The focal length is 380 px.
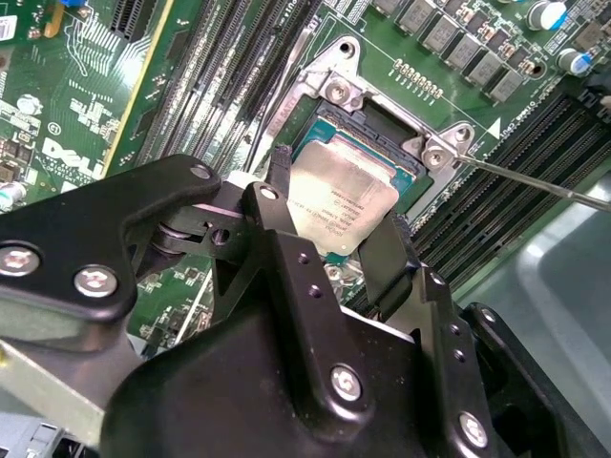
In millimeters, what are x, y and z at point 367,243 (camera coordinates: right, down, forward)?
(26, 7, 156)

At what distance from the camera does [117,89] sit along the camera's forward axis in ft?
0.469

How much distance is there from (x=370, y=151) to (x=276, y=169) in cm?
4.1

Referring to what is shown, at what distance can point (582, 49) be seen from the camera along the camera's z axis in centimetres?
13.0

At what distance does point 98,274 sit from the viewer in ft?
0.205

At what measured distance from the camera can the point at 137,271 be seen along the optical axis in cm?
9.4

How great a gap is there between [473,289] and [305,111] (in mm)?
121

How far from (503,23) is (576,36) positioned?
0.026 metres

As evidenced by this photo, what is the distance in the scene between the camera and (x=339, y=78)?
135 millimetres

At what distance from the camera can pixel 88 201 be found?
7.5 cm

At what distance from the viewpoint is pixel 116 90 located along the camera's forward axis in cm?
14.3

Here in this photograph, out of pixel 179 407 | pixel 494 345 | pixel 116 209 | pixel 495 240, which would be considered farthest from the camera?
pixel 495 240

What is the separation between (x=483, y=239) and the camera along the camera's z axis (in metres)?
0.172

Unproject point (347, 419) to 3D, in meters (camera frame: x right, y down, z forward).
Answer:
(0.007, 0.029, 0.057)

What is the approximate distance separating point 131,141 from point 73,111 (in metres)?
0.038

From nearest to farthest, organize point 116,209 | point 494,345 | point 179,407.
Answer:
point 179,407, point 116,209, point 494,345

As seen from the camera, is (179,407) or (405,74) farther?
(405,74)

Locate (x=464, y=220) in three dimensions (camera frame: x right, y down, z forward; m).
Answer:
(0.070, -0.003, 0.165)

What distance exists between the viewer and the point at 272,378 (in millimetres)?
64

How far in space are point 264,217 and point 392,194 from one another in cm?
6.5

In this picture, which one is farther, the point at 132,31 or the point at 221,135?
the point at 221,135

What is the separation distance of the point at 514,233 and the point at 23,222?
17.8 cm

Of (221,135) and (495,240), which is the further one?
(495,240)
